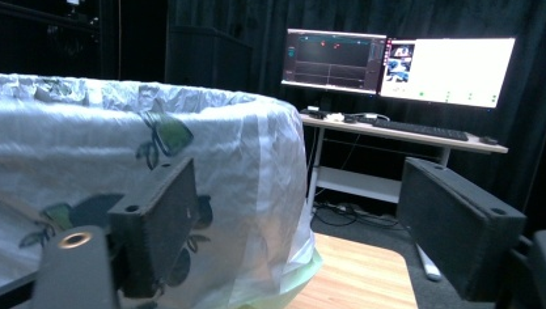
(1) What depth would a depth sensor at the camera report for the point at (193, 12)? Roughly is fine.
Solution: ~7 ft
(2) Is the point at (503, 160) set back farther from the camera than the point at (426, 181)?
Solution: Yes
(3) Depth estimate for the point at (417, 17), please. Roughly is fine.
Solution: ~6 ft
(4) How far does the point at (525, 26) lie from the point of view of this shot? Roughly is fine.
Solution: ~5 ft
